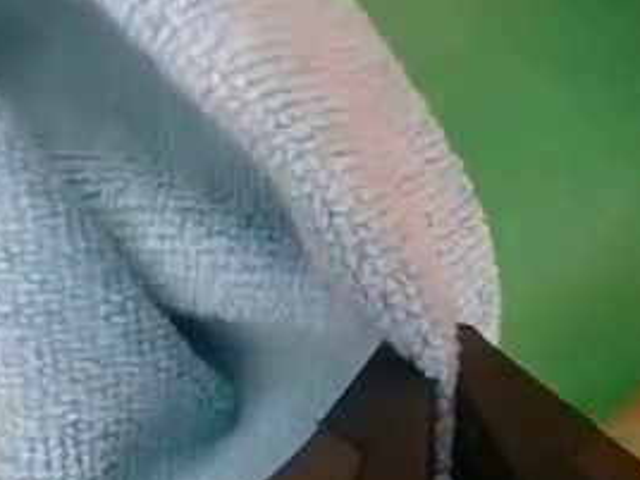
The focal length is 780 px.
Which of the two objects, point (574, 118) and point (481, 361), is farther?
point (574, 118)

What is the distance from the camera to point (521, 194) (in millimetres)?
243

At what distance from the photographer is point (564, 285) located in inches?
10.13

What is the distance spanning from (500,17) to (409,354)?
165 millimetres

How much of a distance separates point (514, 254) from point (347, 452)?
0.190 m

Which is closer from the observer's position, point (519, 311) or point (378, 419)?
point (378, 419)

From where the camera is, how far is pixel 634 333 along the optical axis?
0.273m

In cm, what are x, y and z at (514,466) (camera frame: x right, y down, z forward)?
(1.6, 1.9, 6.5)

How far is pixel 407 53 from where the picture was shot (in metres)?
0.220

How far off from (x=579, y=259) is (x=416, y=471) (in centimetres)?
20.8

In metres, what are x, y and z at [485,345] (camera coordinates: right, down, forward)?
(0.020, 0.013, 0.092)

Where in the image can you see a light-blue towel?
(46, 146)

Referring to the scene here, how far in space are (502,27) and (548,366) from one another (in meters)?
0.115

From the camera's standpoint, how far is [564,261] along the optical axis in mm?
255

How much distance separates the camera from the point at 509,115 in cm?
23.5

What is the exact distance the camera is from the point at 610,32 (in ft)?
0.788

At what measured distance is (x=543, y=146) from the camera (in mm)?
242
